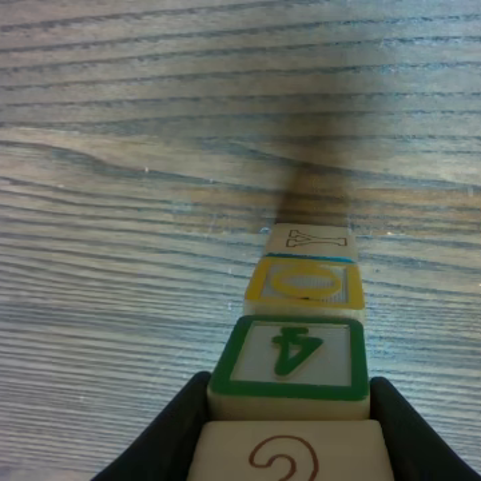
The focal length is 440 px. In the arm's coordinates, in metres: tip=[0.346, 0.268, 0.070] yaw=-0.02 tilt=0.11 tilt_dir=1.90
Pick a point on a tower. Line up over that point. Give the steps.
Tower: pixel (305, 285)
Spot straight below the gripper: (313, 267)
Gap right in the picture ≈ -0.001 m
Gap up in the picture ≈ 0.015 m (as if seen from straight overhead; perspective puts the point's pixel below the landing spot)
Picture right, in the arm's axes = (cos(yaw), sin(yaw)) = (cos(-0.02), sin(-0.02)) = (1.000, -0.020)
Picture up, in the arm's axes = (-sin(yaw), cos(yaw)) = (0.020, 1.000)
Move = gap right × picture right + gap up × picture up = -0.001 × (1.000, -0.020) + 0.015 × (0.020, 1.000) = (-0.001, 0.015) m
Goal = tip + move = (0.346, 0.268) + (-0.001, 0.015) = (0.345, 0.283) m
Distance to move = √((-0.001)² + 0.015²) = 0.015 m
Already lined up (within 0.02 m)? 0.015 < 0.02, so yes
